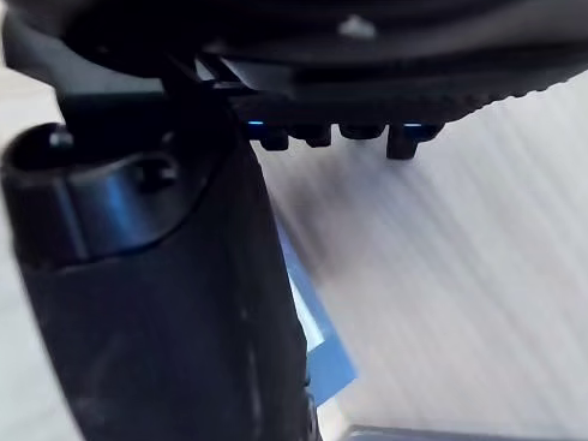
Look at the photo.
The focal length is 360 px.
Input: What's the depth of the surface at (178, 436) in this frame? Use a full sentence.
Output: The range from the camera to the surface at (178, 436) is 6.0cm.
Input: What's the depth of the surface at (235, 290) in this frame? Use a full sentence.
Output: The range from the camera to the surface at (235, 290) is 6.3cm.
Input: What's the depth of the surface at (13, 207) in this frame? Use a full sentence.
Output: The range from the camera to the surface at (13, 207) is 4.8cm.
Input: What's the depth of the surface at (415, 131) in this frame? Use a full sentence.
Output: The range from the camera to the surface at (415, 131) is 11.8cm.
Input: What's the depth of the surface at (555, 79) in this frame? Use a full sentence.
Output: The range from the camera to the surface at (555, 79) is 6.2cm.
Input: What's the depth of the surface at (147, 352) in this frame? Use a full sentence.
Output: The range from the camera to the surface at (147, 352) is 5.6cm.
